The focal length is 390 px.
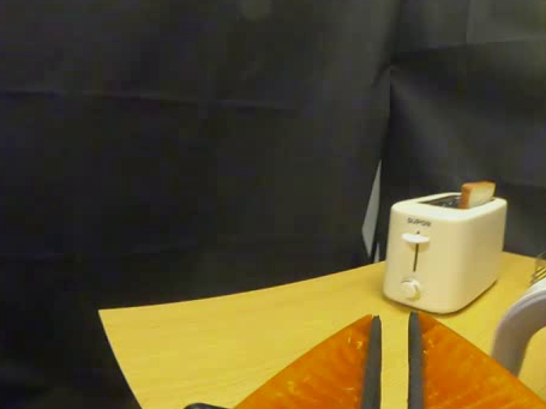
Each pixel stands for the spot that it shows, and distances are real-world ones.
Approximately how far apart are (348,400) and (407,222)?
1.352 feet

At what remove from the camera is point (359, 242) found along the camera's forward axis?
3.554 feet

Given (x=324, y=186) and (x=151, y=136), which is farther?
(x=324, y=186)

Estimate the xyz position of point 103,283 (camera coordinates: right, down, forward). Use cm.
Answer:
(-41.1, 21.5, 85.4)

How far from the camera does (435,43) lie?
882mm

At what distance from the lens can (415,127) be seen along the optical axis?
3.155 ft

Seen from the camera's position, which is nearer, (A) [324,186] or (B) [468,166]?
(B) [468,166]

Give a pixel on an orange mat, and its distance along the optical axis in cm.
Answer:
[325,383], 10.6 cm

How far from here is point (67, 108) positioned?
2.422 feet

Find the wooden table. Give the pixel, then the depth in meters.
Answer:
(197, 340), 0.412 meters

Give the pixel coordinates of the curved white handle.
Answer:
[539,306]

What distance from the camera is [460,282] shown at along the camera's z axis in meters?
0.452

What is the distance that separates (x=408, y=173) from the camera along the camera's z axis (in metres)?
1.002

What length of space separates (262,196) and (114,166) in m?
0.362

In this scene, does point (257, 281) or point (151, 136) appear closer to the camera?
point (151, 136)

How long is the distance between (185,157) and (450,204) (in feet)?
1.897

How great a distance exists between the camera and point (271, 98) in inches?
35.75

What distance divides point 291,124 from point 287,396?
886mm

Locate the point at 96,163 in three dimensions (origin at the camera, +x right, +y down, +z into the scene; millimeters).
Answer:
(-393, -86, 796)

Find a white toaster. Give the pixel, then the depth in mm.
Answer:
[445, 251], 450 mm

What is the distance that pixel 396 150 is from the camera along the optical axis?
1030 mm
